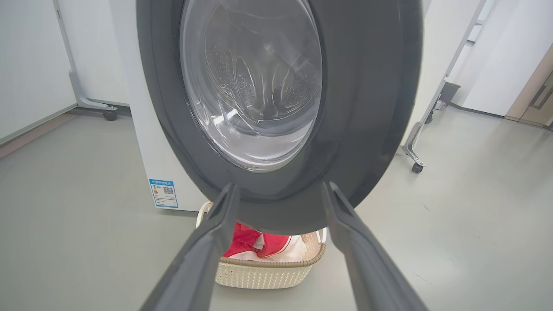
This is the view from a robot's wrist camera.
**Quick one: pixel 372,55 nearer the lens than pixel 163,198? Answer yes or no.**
Yes

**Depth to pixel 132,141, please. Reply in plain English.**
I'd say 94.1 cm.

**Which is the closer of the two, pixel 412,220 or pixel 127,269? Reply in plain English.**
I'd say pixel 127,269.

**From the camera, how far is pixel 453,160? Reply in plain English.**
Approximately 126.2 cm.

